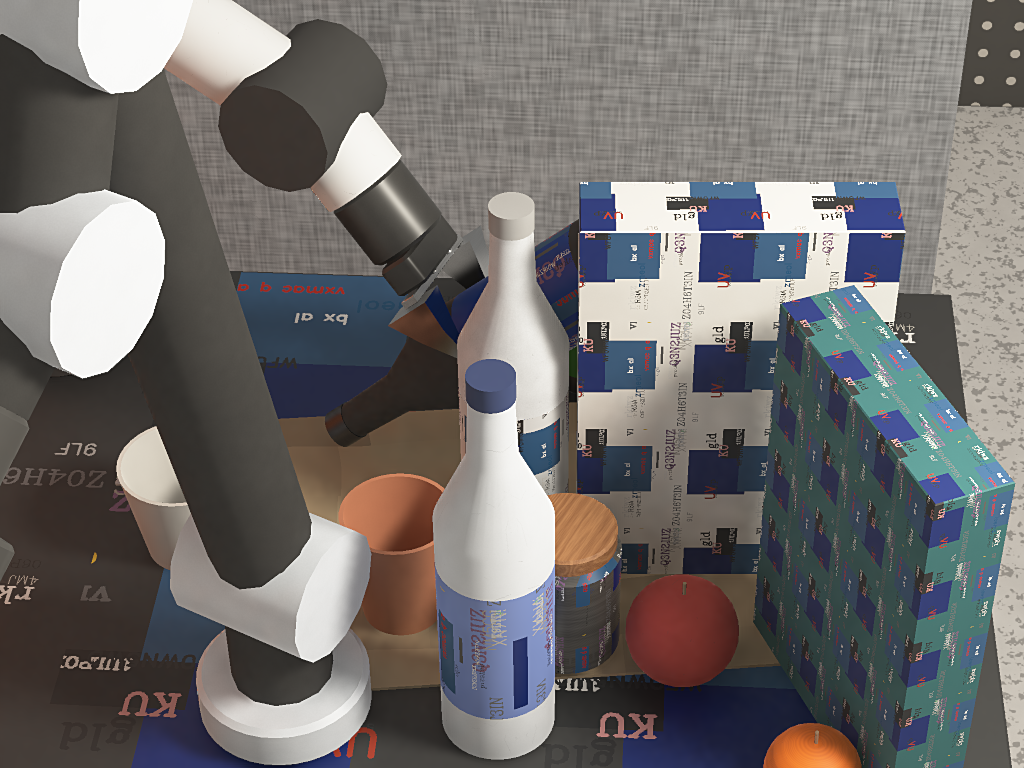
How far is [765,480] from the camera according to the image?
58.50 inches

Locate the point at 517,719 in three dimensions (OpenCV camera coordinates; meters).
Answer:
(0.004, 0.218, 1.462)

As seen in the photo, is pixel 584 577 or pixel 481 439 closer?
pixel 481 439

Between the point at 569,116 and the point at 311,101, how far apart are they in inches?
19.09

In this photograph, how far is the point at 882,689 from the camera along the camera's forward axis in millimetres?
1385

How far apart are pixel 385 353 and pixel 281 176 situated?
27.6 cm

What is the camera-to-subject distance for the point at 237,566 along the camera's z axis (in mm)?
1380

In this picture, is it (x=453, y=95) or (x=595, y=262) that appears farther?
(x=453, y=95)

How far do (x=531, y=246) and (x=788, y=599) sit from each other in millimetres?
293

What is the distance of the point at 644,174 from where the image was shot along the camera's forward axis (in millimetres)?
2007

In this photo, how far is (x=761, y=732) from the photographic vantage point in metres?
1.50

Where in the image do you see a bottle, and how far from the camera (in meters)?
(495, 582), 1.376 meters

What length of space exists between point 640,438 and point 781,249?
18.2 cm

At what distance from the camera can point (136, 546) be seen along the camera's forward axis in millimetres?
1644

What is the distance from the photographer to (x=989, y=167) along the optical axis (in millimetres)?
3376

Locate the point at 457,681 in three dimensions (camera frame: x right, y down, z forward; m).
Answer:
(-0.035, 0.192, 1.448)

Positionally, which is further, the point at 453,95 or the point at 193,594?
the point at 453,95

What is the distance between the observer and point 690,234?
55.69 inches
